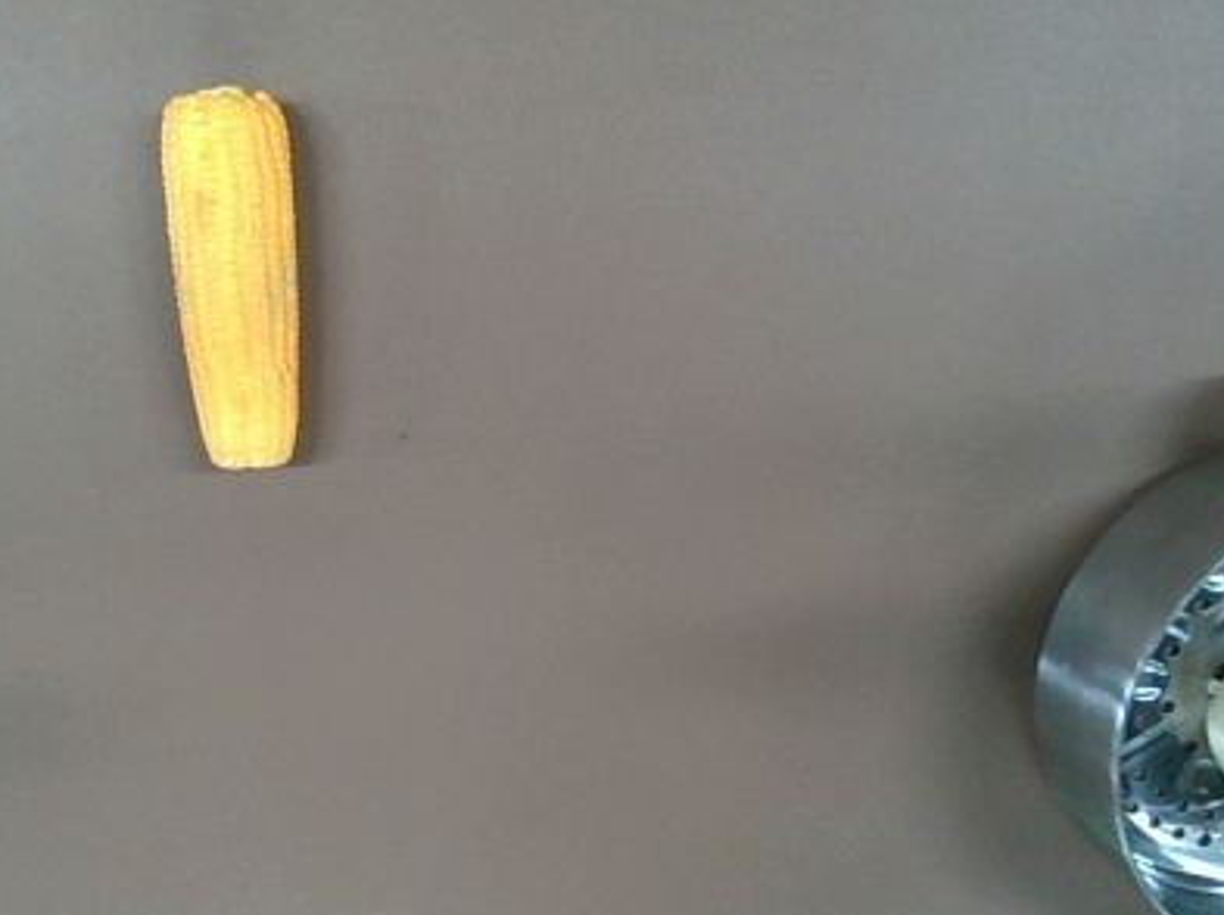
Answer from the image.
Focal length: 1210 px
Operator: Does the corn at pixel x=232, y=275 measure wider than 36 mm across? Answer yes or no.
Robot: yes
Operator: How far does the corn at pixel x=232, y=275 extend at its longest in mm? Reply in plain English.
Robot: That's around 154 mm.
